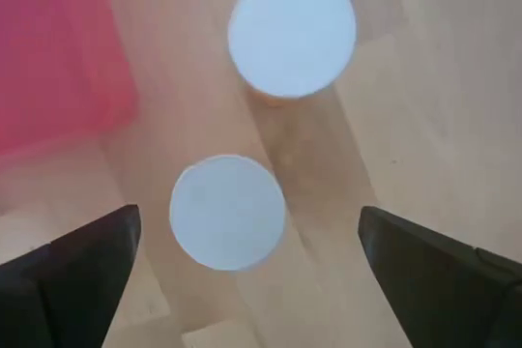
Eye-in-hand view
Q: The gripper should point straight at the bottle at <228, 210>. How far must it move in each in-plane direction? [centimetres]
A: left: 0.8 centimeters; up: 0.0 centimeters
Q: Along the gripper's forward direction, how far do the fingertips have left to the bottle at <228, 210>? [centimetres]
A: 1.2 centimeters
